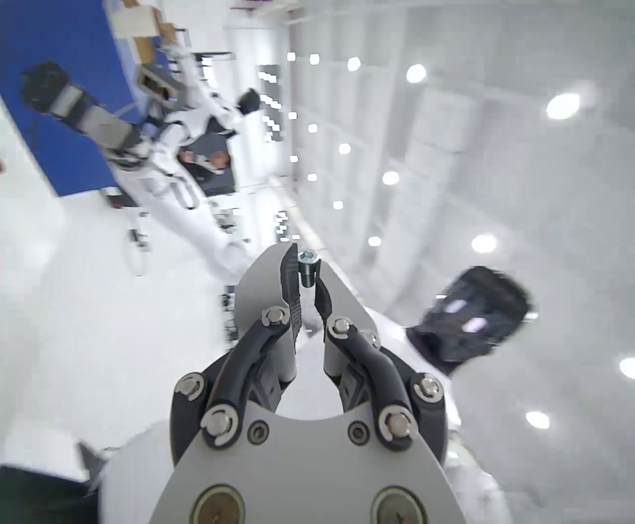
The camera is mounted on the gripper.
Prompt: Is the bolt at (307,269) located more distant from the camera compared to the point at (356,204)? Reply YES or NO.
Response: NO

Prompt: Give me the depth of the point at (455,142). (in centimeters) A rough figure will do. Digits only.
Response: 401

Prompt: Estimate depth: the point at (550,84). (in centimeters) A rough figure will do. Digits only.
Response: 268

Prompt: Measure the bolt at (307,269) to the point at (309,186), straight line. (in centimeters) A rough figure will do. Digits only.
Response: 896

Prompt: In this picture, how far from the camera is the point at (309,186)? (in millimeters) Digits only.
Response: 8594

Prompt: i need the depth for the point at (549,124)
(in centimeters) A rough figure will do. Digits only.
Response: 284

